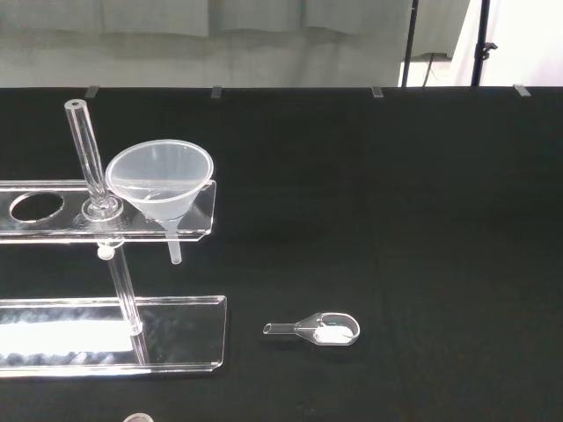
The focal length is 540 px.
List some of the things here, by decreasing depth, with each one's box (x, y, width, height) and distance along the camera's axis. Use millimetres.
- grey curtain: [0, 0, 411, 86], 1698 mm
- clear glass scoop: [263, 312, 97, 34], 599 mm
- clear acrylic rack: [0, 99, 227, 278], 596 mm
- clear plastic funnel: [106, 140, 108, 124], 497 mm
- clear glass tube: [65, 99, 78, 237], 479 mm

